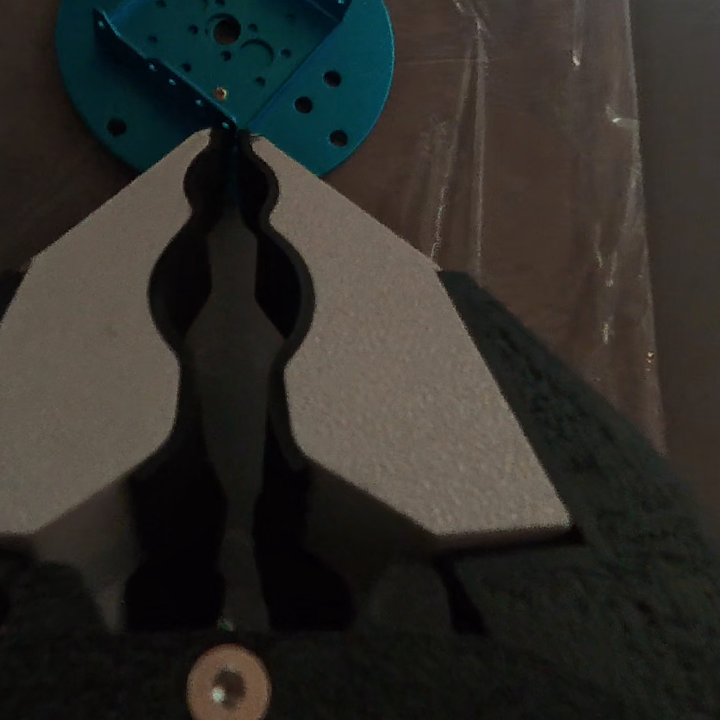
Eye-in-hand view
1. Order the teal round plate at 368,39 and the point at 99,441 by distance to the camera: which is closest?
The point at 99,441
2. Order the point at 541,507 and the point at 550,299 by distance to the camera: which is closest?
The point at 541,507
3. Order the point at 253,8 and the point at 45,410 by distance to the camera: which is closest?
The point at 45,410
